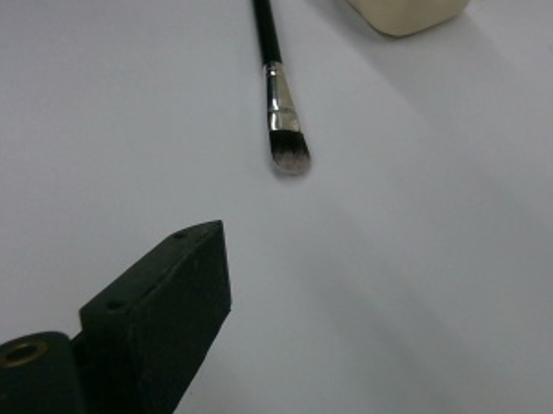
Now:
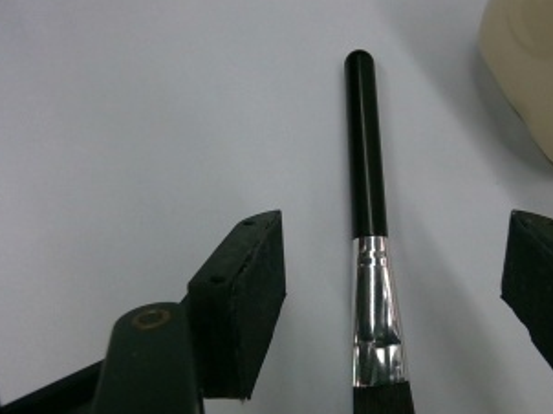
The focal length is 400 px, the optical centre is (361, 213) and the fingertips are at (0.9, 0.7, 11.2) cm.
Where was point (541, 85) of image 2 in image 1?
out of view
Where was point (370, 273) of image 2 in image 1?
[274, 81]
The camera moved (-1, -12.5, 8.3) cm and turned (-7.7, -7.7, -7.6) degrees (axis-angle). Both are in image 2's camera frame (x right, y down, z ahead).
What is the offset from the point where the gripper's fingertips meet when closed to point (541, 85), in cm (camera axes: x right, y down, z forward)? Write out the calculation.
Same point in image 1: out of view, so can't triangulate
Estimated depth ≈ 13.4 cm
Right of the camera = (x − centre x) × depth ÷ focal length = (541 − 361) × 13.4 ÷ 400 = 6.0 cm
Down from the camera = (y − centre y) × depth ÷ focal length = (85 − 213) × 13.4 ÷ 400 = -4.3 cm
From the fingertips = (right, down, depth) − fingertips = (6.0, -4.3, 13.4) − (0.9, 0.7, 11.2) = (5.1, -5.0, 2.2) cm
Would the fingertips close on that exact spot? no
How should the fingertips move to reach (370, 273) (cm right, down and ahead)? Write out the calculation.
Same point in image 1: (274, 81)
Lens distortion: small
Without the rotation = (274, 81) rotated by (7.7, 7.7, 7.6) degrees = (348, 14)
Disparity in y = 14 − 273 = -259 px
Pixels from centre = 14 − 213 = -199 px
Depth = (focal length × move down − pixels from centre × move ahead) ÷ disparity = (400 × (-12.5) − (-199) × 8.3) ÷ (-259) = (-5000 − (-1651.7)) ÷ (-259) = -3348.3 ÷ (-259) = 12.9 cm
Right of the camera = (x − centre x) × depth ÷ focal length = (370 − 361) × 12.9 ÷ 400 = 0.3 cm
Down from the camera = (y − centre y) × depth ÷ focal length = (273 − 213) × 12.9 ÷ 400 = 1.9 cm
From the fingertips = (right, down, depth) − fingertips = (0.3, 1.9, 12.9) − (0.9, 0.7, 11.2) = (-0.6, 1.2, 1.7) cm
Would the fingertips close on that exact spot? maybe
